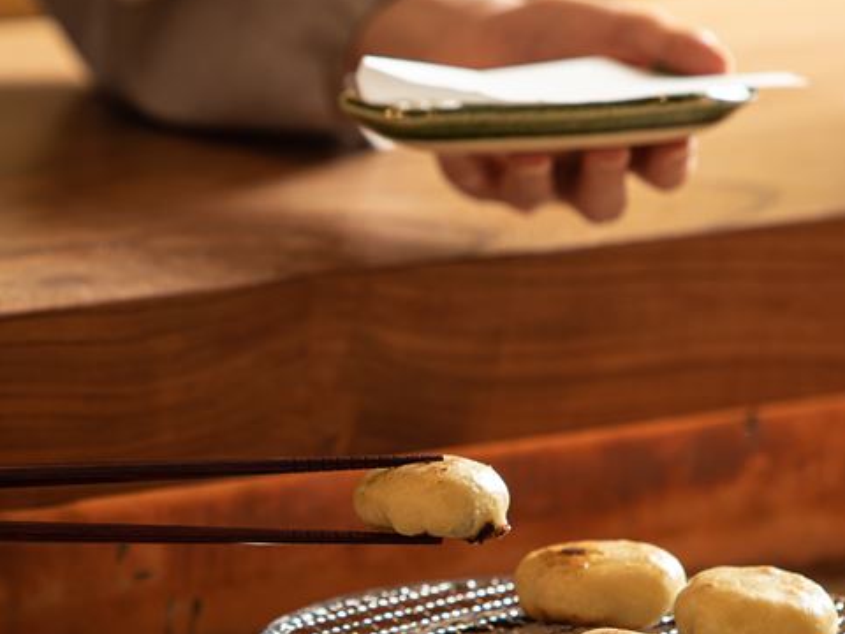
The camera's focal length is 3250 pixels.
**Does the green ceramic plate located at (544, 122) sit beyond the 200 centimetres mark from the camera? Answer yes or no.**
No.

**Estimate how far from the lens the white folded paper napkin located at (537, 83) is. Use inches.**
Approx. 50.7 inches.

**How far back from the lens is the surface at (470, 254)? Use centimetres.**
Approx. 128.2 centimetres.

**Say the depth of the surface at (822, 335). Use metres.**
Approx. 1.349 metres.

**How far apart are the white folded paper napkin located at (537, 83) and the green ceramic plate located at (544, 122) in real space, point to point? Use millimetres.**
Approx. 55 millimetres.

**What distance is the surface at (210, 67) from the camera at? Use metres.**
Approx. 1.511 metres.

